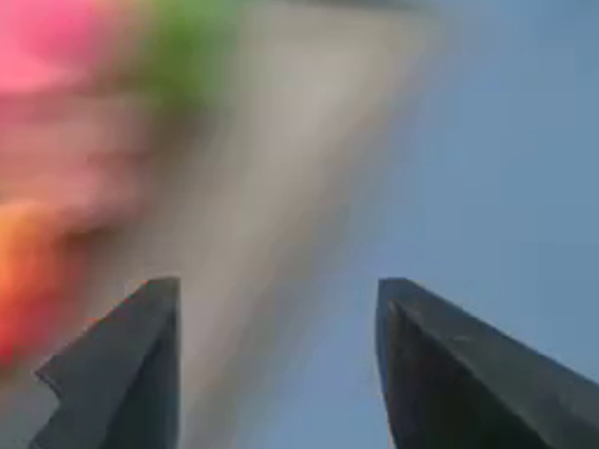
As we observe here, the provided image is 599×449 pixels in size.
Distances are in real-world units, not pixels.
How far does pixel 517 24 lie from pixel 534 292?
207 mm

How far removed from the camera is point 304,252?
0.36m

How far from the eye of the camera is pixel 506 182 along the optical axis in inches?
15.27

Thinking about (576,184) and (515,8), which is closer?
(576,184)

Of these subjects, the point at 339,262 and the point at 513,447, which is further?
the point at 339,262

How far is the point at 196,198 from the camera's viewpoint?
0.38 m

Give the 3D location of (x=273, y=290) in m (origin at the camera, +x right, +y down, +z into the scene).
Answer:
(-0.013, 0.029, 0.344)

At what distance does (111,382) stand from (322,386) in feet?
0.81

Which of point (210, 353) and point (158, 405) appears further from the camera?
point (210, 353)

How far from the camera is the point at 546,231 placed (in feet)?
1.20

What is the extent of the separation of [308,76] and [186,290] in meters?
0.17

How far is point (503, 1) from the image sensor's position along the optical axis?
498 millimetres

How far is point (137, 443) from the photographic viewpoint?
75 millimetres

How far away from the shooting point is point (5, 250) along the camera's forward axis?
0.900 ft

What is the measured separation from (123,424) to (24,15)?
215 mm

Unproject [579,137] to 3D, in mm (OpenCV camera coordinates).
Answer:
(142, -45, 410)

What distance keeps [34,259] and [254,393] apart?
10.3 centimetres

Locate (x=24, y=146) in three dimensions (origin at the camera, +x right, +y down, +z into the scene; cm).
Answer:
(-9.6, -2.7, 25.5)

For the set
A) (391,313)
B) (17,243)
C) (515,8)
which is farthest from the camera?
(515,8)

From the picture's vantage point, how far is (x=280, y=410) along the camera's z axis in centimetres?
30.4

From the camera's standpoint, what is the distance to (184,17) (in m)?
0.36

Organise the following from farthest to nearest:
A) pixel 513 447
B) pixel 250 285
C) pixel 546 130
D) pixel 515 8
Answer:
pixel 515 8, pixel 546 130, pixel 250 285, pixel 513 447

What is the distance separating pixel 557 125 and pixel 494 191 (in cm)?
6.3
